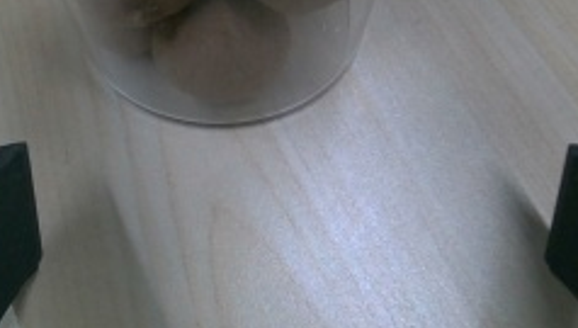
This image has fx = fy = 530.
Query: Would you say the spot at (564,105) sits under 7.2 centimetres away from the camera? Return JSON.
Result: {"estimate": false}
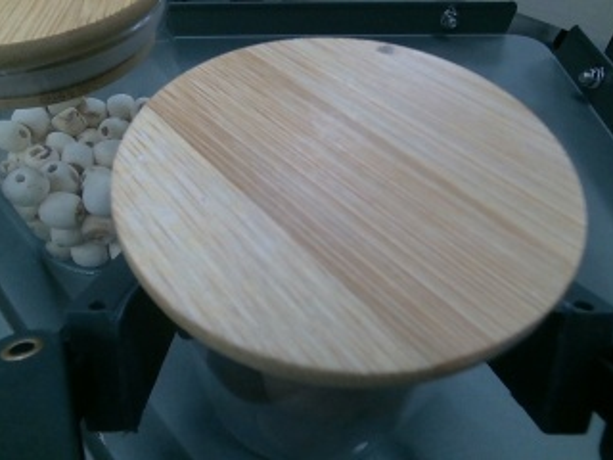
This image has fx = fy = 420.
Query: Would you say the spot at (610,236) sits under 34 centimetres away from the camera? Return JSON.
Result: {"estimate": true}
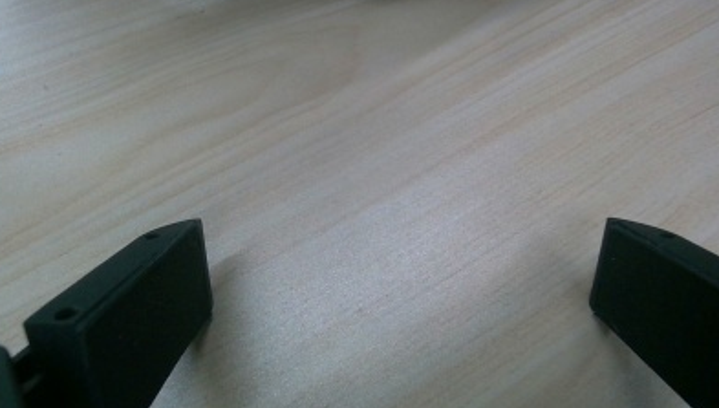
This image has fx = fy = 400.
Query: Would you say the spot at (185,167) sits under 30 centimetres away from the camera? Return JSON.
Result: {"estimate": true}
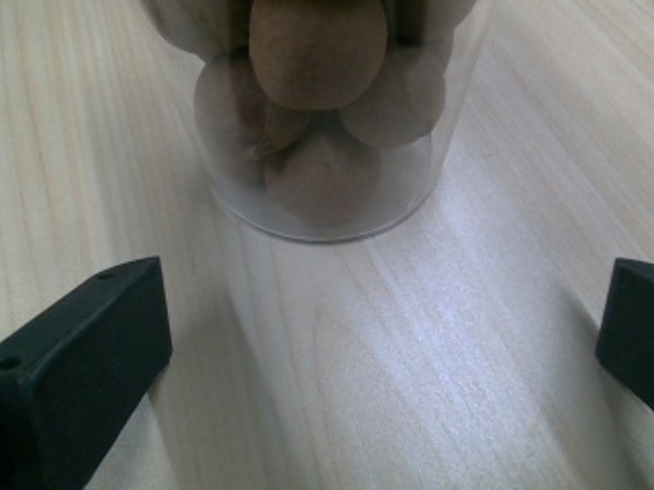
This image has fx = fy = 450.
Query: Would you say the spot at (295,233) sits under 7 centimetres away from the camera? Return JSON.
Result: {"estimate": false}
